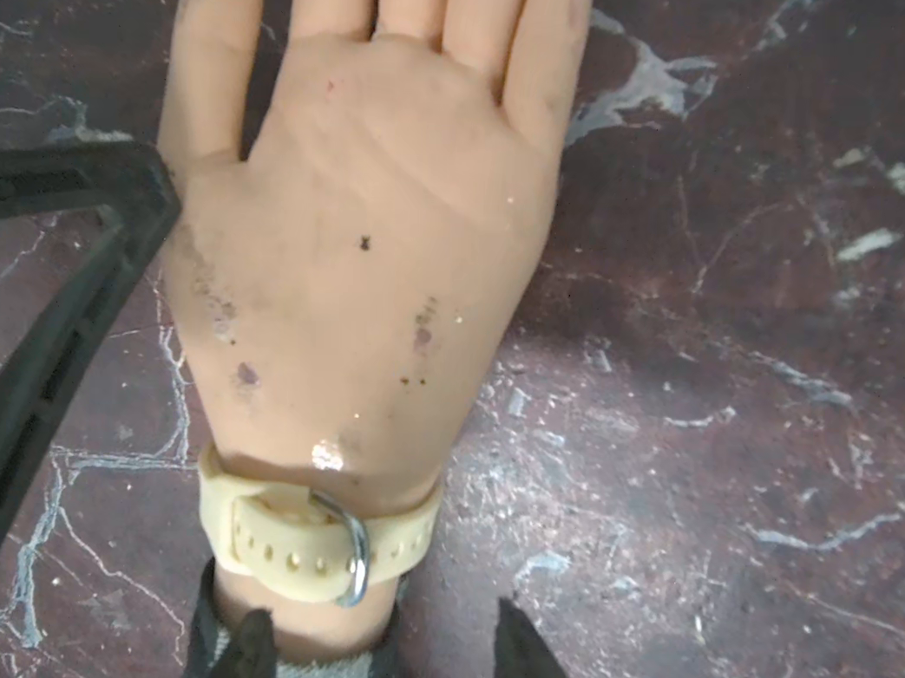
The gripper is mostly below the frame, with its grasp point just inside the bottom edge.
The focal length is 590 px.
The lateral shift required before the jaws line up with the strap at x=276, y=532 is 2 cm left.
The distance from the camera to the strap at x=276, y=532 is 12 cm.
